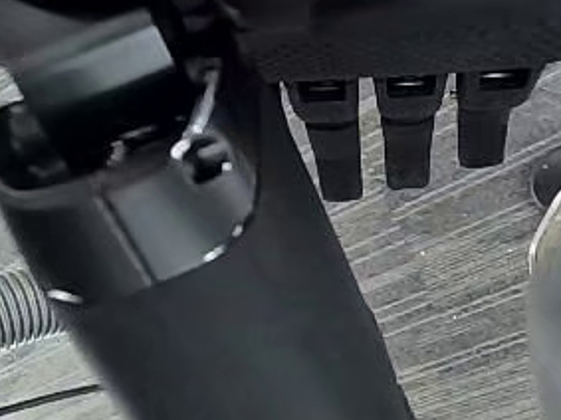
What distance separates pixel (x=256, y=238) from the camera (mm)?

Around 60 millimeters.

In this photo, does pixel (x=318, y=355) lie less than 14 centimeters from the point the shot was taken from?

Yes

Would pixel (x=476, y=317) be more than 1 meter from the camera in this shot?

No

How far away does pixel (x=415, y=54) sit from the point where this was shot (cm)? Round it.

7 centimeters.

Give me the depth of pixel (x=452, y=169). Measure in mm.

That's 586 millimeters.

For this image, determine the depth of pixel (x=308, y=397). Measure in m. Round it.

Maybe 0.07 meters.

